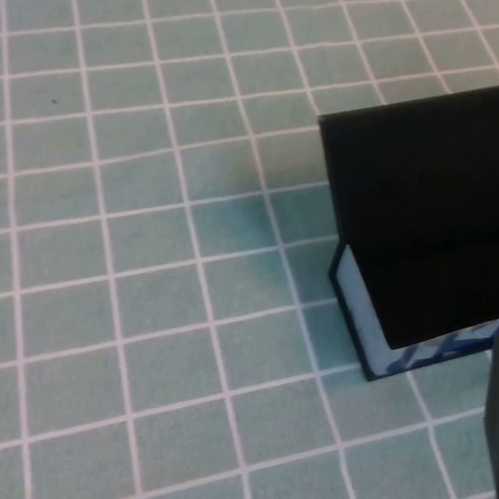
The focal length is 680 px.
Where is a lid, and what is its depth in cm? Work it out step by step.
Pixel: (429, 172)
Opposite edges: (455, 94), (479, 232)
Span in pixels = √((479 - 455)² + (232 - 94)²) = 140 px
Real span ≈ 7.5 cm
Distance = focal length · real span / span in pixels = 680 · 7.5 / 140 = 36.4 cm
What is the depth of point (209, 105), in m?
0.457
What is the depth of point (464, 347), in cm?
36.1
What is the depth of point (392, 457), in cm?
34.0
